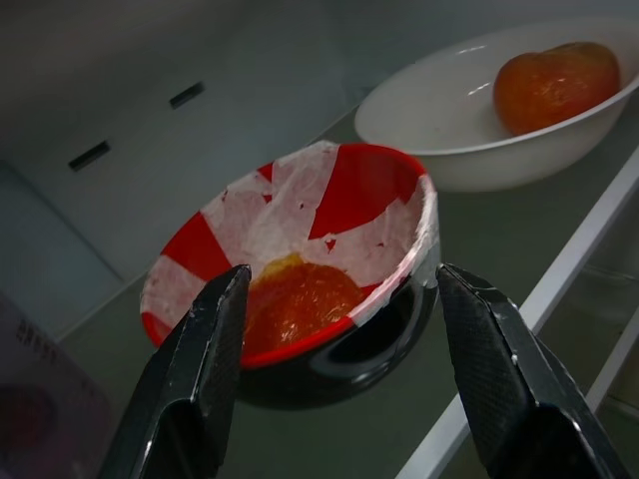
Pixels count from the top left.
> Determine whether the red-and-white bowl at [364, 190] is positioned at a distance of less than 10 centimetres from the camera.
No.
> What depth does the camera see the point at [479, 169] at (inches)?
8.6 inches.
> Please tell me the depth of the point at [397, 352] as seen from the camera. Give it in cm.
14.7 centimetres.
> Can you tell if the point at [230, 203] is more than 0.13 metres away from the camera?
Yes.
